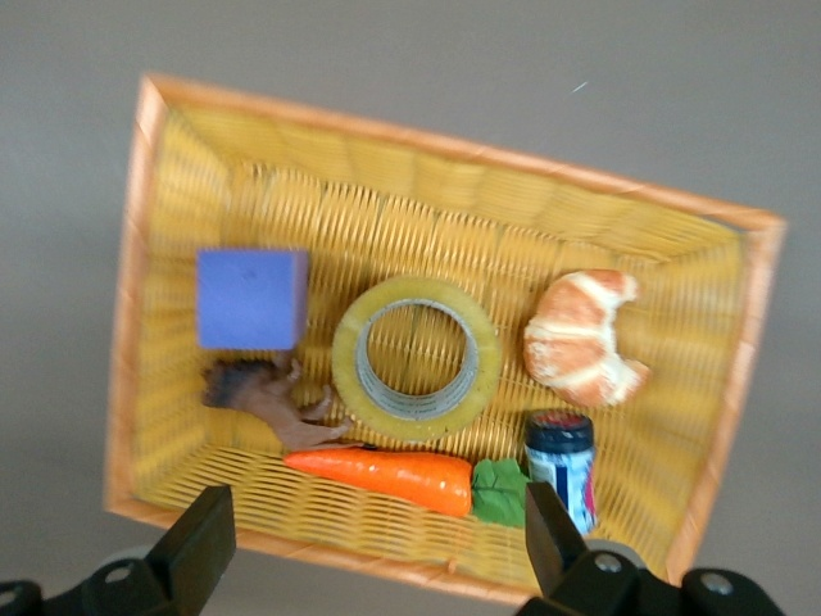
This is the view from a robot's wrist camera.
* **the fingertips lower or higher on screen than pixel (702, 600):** Higher
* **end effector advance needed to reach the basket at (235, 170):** 201 millimetres
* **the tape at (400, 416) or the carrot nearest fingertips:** The tape
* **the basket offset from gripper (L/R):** Left by 112 millimetres
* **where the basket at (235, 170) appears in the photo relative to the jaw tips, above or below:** Above
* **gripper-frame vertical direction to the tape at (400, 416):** Down
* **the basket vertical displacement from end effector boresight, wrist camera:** Up by 136 millimetres
